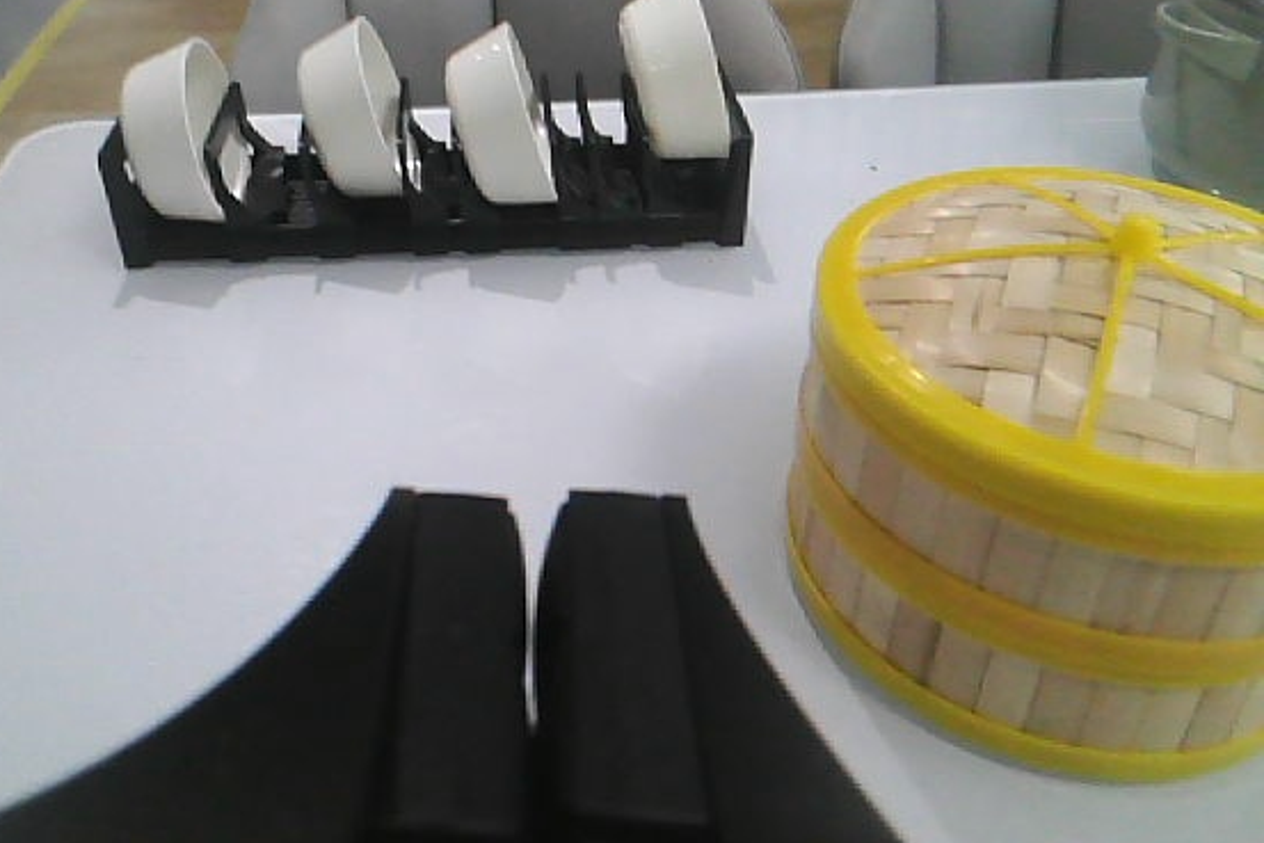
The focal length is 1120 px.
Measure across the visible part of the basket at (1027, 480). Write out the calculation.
Real span ≈ 24.4 cm
Edge pixels: (1026, 170), (1026, 761)
Apparent span = 761 - 170 = 591 px
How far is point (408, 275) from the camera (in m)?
0.715
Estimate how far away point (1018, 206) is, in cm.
46.9
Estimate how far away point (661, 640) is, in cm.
9.0
